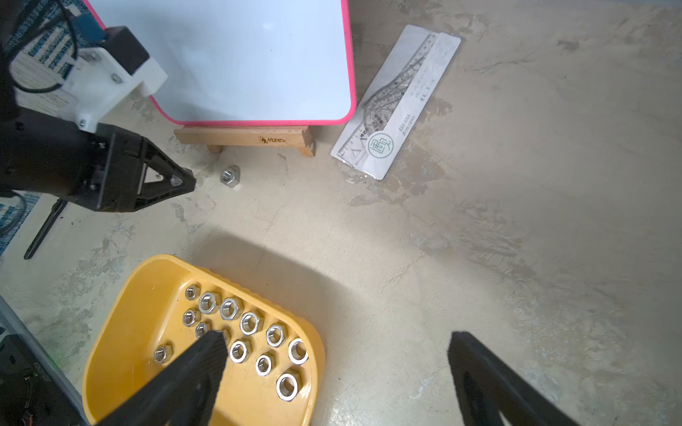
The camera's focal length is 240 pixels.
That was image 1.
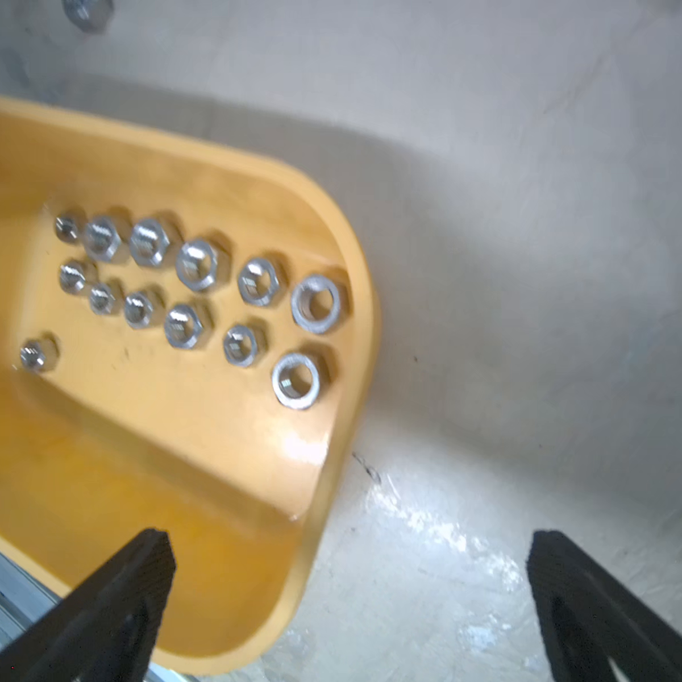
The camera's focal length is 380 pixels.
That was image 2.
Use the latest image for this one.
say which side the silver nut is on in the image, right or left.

Left

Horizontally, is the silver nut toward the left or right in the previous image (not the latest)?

Left

